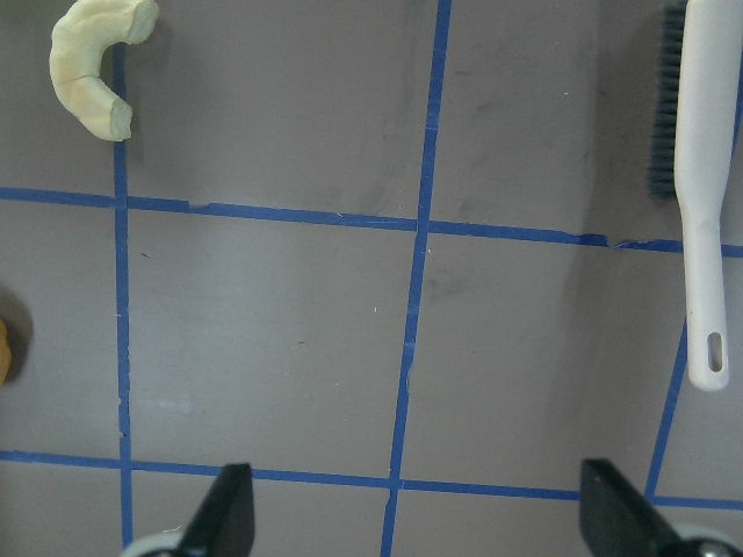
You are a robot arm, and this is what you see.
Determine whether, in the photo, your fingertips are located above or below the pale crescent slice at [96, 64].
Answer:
In the photo, the fingertips are below the pale crescent slice at [96, 64].
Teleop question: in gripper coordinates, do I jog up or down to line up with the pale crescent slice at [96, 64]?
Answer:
Shift up.
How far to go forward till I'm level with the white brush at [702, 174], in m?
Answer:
The white brush at [702, 174] is 0.23 meters ahead.
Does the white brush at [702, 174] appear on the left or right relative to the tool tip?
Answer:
I'd say right.
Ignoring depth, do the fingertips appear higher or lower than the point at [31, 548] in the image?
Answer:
In the image, the fingertips appear higher than the point at [31, 548].
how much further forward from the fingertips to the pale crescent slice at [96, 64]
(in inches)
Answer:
I'd say 10 inches.
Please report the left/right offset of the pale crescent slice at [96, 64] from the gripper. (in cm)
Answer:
Something like 22 centimeters to the left.
